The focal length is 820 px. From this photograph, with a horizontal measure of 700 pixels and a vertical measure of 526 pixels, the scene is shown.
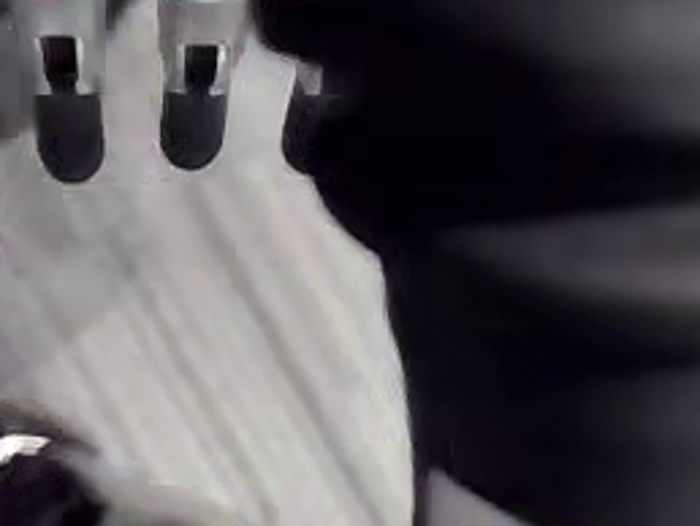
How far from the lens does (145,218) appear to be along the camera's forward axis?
1.954 ft

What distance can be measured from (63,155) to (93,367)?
433 mm

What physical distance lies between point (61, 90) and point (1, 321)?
44.7 cm

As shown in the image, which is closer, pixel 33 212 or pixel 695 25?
pixel 695 25

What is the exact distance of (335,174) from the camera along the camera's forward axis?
0.08m

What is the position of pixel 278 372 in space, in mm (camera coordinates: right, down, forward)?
(-57, 86, 639)

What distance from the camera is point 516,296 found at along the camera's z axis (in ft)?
0.26

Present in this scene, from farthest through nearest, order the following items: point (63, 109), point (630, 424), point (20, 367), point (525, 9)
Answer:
1. point (20, 367)
2. point (63, 109)
3. point (630, 424)
4. point (525, 9)

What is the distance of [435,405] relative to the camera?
107 millimetres

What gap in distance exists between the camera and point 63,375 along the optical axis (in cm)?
57.2

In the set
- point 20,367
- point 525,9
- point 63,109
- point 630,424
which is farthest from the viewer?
point 20,367

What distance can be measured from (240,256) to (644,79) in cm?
56.8

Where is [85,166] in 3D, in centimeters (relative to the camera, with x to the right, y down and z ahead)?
(-6.1, -2.2, 18.4)

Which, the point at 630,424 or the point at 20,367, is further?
the point at 20,367

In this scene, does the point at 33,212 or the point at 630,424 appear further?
the point at 33,212

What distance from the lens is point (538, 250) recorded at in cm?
7.6

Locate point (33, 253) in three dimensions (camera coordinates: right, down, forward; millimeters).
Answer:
(-226, -6, 562)

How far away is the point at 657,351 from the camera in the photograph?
0.08 metres

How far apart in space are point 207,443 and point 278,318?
0.11 metres

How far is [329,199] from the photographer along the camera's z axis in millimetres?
84

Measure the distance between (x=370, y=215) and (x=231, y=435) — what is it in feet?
1.87

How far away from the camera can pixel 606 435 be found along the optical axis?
0.10 m

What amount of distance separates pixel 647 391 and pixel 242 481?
1.868 ft
